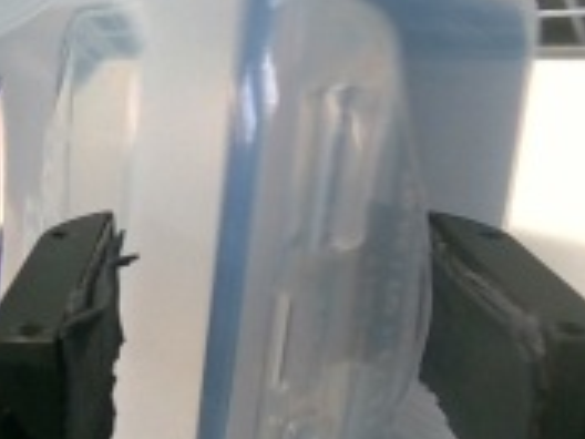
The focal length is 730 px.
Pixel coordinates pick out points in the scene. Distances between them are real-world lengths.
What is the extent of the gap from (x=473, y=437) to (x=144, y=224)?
0.185 feet

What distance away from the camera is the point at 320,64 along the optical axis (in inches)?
3.32

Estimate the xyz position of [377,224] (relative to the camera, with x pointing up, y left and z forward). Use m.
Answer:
(-0.001, -0.010, 0.093)

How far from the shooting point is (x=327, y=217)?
88 millimetres

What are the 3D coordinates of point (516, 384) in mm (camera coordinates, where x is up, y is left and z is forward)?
(-18, -24, 80)

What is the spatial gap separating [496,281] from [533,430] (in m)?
0.018

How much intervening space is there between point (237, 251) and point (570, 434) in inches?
1.56

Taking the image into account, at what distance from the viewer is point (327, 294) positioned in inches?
3.55

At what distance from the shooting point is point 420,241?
0.331ft

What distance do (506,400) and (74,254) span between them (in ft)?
0.170

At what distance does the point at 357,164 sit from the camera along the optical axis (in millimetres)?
89

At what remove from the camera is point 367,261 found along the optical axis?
0.093 m

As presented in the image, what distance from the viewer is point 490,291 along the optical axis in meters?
0.087

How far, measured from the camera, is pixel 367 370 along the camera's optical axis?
0.098 m

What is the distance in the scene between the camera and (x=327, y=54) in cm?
8.5

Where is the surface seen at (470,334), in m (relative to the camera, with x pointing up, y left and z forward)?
(-0.014, -0.021, 0.090)
